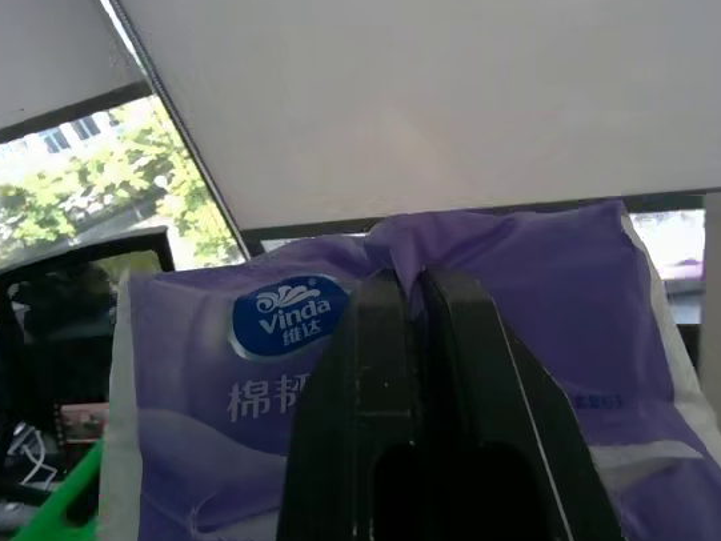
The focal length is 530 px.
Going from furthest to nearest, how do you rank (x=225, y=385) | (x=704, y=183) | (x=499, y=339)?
(x=704, y=183) > (x=225, y=385) > (x=499, y=339)

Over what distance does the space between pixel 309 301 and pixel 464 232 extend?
3.7cm

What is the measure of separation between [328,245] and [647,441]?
0.252ft

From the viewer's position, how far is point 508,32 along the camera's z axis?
0.55 m

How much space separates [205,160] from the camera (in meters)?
0.86

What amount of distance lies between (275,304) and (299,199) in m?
0.71

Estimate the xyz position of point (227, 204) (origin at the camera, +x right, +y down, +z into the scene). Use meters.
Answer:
(-0.227, -0.113, 0.896)

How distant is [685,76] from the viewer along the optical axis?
503mm

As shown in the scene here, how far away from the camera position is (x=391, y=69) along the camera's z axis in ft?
2.06

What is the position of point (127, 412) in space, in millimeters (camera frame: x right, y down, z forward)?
(-45, 28, 102)

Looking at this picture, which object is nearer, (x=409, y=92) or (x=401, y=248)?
(x=401, y=248)

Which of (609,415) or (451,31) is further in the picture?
(451,31)

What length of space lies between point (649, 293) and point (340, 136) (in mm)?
641

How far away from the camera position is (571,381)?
0.10 meters

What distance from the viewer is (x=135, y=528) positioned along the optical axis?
0.09 m

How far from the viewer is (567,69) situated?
0.55 metres

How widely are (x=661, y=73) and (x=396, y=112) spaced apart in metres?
0.29

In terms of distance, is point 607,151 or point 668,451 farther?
point 607,151

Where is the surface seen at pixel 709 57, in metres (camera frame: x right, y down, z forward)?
(0.331, -0.202, 0.486)

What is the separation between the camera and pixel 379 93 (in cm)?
65.2

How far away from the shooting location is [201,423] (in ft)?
0.32

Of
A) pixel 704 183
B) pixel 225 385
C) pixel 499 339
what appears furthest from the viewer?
pixel 704 183
